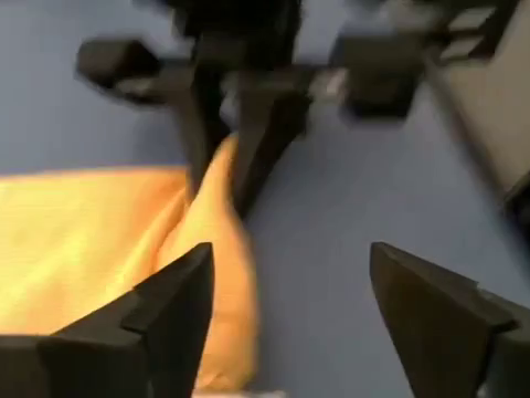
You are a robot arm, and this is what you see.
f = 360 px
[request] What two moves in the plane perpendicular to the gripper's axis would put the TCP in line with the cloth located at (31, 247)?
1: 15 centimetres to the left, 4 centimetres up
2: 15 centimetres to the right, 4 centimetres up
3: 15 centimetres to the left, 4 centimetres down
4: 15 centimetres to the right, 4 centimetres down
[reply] 3
